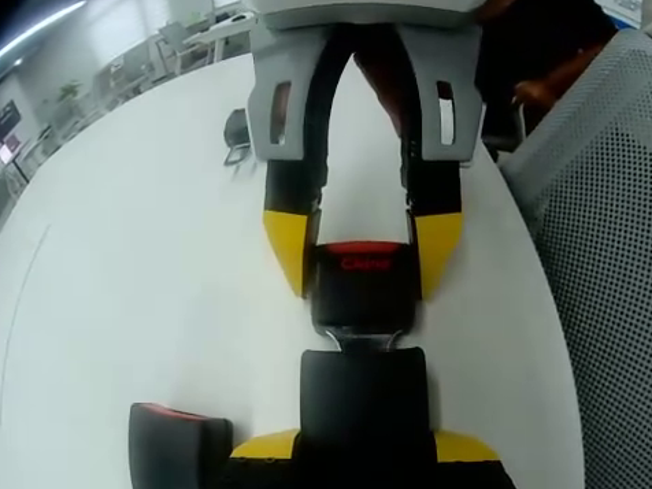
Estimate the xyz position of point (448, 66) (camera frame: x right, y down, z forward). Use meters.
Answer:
(0.043, -0.071, 0.090)

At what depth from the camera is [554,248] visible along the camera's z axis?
0.166 meters

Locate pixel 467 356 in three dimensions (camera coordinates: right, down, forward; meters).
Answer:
(0.071, 0.055, 0.126)

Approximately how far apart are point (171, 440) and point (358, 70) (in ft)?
1.352

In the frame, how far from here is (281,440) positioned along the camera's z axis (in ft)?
0.285

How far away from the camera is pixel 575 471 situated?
0.073 metres

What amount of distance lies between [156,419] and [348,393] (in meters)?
0.090

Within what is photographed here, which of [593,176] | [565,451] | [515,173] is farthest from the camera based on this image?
[515,173]

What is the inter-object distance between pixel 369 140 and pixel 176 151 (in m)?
0.200

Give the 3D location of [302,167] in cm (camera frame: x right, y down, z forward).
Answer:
(-1.1, -3.3, 12.3)

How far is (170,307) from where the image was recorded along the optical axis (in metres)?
0.164

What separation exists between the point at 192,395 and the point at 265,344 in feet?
0.169

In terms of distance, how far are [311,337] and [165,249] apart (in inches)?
5.16

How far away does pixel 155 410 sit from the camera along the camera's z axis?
0.340 ft

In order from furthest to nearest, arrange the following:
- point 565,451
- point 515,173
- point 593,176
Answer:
point 515,173
point 593,176
point 565,451

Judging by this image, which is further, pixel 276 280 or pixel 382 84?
pixel 276 280

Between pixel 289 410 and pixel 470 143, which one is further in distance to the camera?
pixel 289 410

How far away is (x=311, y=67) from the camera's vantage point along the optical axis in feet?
0.351

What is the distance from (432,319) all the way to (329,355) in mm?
64

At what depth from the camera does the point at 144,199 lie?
0.235 metres

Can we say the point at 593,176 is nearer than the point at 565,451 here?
No

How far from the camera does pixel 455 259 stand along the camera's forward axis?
0.524 ft

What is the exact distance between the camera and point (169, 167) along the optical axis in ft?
0.843
